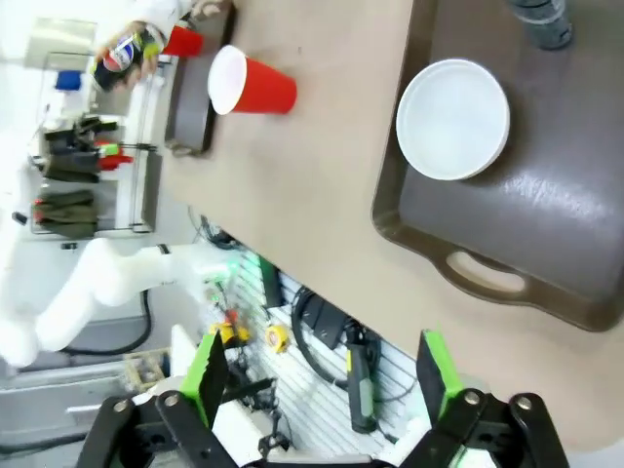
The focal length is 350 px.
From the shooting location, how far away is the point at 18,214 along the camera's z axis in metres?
0.585

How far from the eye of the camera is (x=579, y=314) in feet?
0.774

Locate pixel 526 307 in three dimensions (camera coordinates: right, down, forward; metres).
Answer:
(0.204, 0.063, 0.288)

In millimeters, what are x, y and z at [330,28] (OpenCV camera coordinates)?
(26, -316, 458)

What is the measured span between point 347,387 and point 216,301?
0.467 meters

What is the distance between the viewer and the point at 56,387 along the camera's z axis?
109.29 inches

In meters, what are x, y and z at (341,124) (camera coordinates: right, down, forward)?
(0.039, -0.157, 0.455)

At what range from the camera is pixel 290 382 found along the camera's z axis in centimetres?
81.8

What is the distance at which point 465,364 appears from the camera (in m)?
0.337

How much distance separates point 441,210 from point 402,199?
0.168 feet

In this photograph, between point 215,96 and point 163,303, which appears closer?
point 215,96

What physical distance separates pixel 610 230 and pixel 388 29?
1.129 ft

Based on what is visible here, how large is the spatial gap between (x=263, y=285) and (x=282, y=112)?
1.429ft

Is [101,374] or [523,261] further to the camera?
[101,374]

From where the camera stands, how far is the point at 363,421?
0.582 meters

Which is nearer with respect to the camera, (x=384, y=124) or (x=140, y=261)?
(x=384, y=124)

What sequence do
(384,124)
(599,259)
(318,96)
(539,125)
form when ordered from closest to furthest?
1. (599,259)
2. (539,125)
3. (384,124)
4. (318,96)

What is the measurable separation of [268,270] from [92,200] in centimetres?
346.7

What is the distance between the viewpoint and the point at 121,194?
11.757 ft

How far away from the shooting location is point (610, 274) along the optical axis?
0.224 meters

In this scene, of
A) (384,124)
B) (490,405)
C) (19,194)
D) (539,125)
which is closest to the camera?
(490,405)

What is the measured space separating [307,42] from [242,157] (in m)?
0.251

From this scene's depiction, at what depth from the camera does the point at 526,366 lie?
11.21 inches
